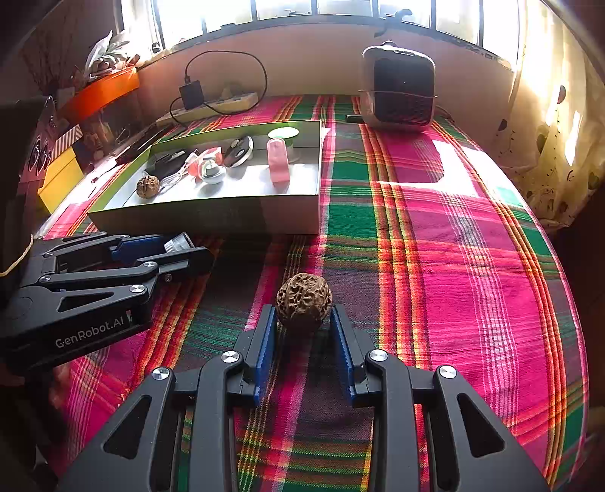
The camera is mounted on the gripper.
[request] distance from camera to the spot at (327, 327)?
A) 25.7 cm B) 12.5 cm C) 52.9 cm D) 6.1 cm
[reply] B
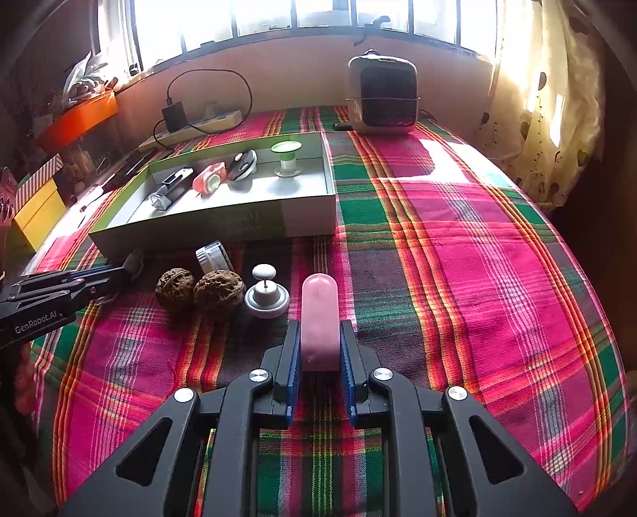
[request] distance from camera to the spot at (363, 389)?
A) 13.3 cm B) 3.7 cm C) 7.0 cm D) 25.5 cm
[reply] C
